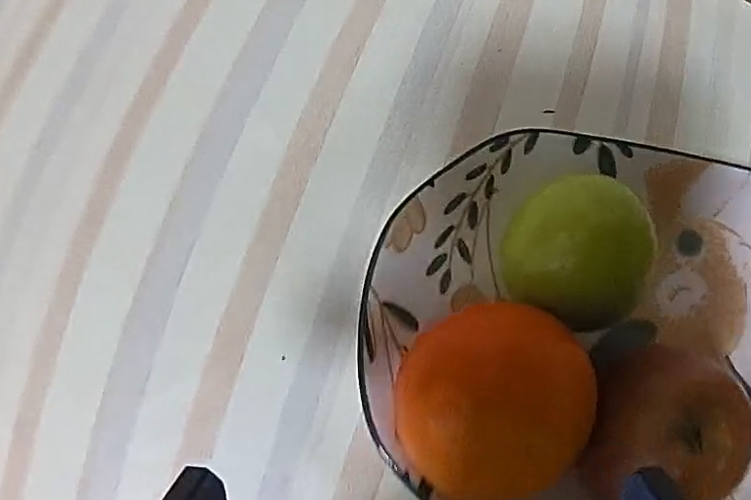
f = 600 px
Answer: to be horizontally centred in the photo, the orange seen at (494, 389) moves left.
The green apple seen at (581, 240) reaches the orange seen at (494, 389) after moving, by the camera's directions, 28 mm to the left, 43 mm down and 10 mm back.
